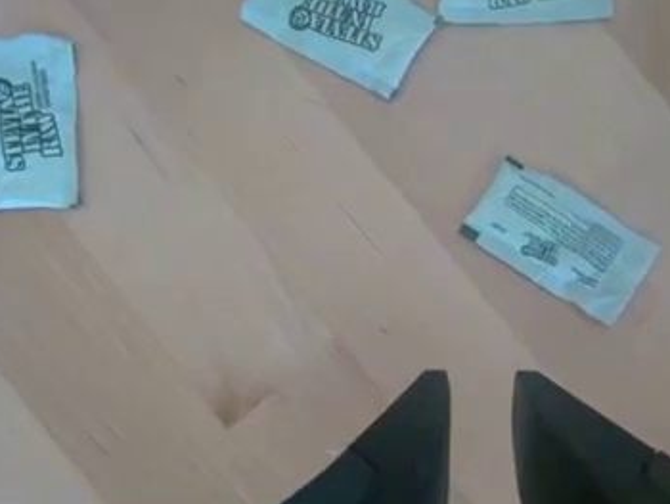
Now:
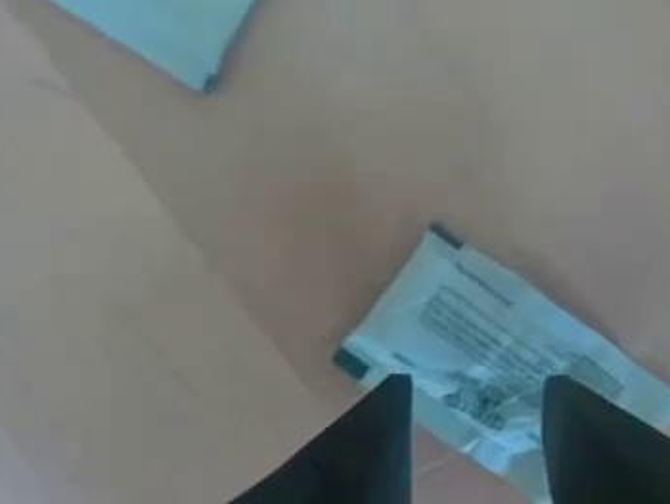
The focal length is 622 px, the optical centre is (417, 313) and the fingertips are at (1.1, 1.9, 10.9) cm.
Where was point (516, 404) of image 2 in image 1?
[562, 250]
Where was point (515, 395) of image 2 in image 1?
[561, 245]
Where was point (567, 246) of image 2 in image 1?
[580, 163]
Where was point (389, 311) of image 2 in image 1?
[487, 200]
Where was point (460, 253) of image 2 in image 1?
[522, 171]
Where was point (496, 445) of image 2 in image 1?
[554, 276]
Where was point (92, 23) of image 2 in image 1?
[337, 71]
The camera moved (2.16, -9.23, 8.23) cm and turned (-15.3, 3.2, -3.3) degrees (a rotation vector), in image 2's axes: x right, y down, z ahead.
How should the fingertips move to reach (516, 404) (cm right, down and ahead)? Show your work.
Same point in image 1: (562, 250)
Lens distortion: small
Without the rotation = (562, 250) rotated by (15.3, -3.2, 3.3) degrees = (542, 83)
Disparity in y = 83 − 404 = -321 px
Pixels from centre = 83 − 313 = -230 px
Depth = (focal length × move down − pixels from centre × move ahead) ÷ disparity = (622 × (-9.23) − (-230) × 8.23) ÷ (-321) = (-5741.06 − (-1892.9)) ÷ (-321) = -3848.16 ÷ (-321) = 12.0 cm
Right of the camera = (x − centre x) × depth ÷ focal length = (516 − 417) × 12.0 ÷ 622 = 1.9 cm
Down from the camera = (y − centre y) × depth ÷ focal length = (404 − 313) × 12.0 ÷ 622 = 1.8 cm
Offset = (right, down, depth) − fingertips = (1.9, 1.8, 12.0) − (1.1, 1.9, 10.9) = (0.8, -0.1, 1.1) cm
Is that point where the fingertips would close? maybe
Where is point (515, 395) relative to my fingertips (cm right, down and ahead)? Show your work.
Same point in image 1: (561, 245)
Lens distortion: small
Without the rotation = (561, 245) rotated by (15.3, -3.2, 3.3) degrees = (542, 78)
Disparity in y = 78 − 395 = -317 px
Pixels from centre = 78 − 313 = -235 px
Depth = (focal length × move down − pixels from centre × move ahead) ÷ disparity = (622 × (-9.23) − (-235) × 8.23) ÷ (-317) = (-5741.06 − (-1934.05)) ÷ (-317) = -3807.01 ÷ (-317) = 12.0 cm
Right of the camera = (x − centre x) × depth ÷ focal length = (515 − 417) × 12.0 ÷ 622 = 1.9 cm
Down from the camera = (y − centre y) × depth ÷ focal length = (395 − 313) × 12.0 ÷ 622 = 1.6 cm
Offset = (right, down, depth) − fingertips = (1.9, 1.6, 12.0) − (1.1, 1.9, 10.9) = (0.8, -0.3, 1.1) cm
Is that point where the fingertips would close? maybe
